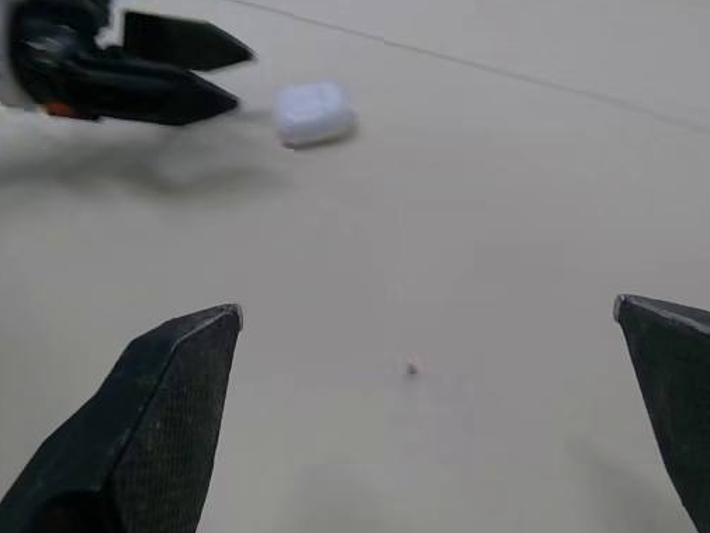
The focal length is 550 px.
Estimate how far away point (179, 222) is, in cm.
26.8
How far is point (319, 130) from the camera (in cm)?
31.5
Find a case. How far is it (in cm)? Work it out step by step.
Location: (314, 113)
Opposite edges: (274, 121), (349, 106)
Size in the image = √((349 - 274)² + (121 - 106)²) = 76 px
Actual size ≈ 4.4 cm
Distance = focal length × actual size / size in the image = 550 × 4.4 / 76 = 31.8 cm
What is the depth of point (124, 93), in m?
0.263
